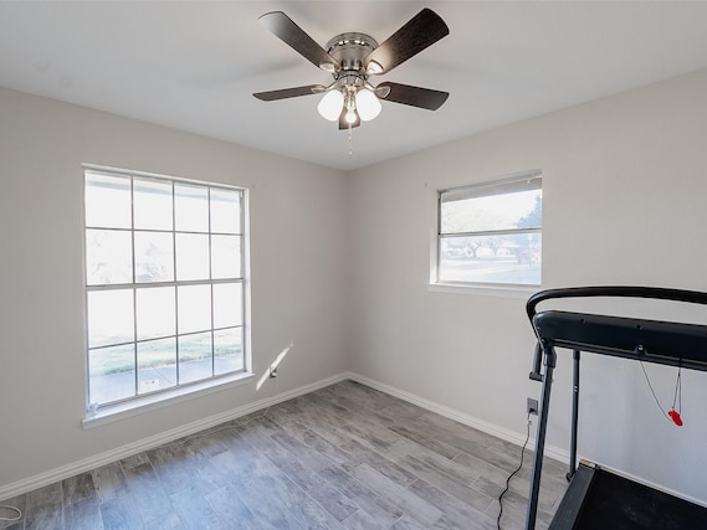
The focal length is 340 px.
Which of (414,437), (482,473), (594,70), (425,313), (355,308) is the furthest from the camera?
(355,308)

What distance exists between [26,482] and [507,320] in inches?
136

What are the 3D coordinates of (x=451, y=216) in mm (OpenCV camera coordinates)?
(905, -451, 3171)

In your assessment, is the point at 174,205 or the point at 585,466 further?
the point at 174,205

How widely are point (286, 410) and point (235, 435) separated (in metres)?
0.56

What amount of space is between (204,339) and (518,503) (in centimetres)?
258

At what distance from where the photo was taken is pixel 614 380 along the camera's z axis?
7.38ft

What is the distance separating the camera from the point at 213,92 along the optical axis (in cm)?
207

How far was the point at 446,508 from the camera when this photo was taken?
1.97 m

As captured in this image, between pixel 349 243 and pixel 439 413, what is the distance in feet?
6.64

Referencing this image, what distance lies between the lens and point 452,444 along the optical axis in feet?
8.61

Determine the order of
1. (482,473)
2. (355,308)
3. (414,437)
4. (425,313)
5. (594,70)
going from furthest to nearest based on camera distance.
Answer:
(355,308)
(425,313)
(414,437)
(482,473)
(594,70)

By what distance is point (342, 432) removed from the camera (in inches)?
110

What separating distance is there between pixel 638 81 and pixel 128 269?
3605 mm

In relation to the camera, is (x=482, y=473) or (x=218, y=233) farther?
(x=218, y=233)

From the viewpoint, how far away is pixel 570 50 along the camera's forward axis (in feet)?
5.67

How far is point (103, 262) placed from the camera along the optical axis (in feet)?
7.85

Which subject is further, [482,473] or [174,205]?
[174,205]

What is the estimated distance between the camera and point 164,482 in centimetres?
213

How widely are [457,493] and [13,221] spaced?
3184 millimetres

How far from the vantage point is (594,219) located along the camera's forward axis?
2.32 meters

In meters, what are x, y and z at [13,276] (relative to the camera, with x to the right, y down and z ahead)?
(-2.08, 0.07, 1.97)

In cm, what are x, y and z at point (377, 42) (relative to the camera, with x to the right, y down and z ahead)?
(11, -105, 160)
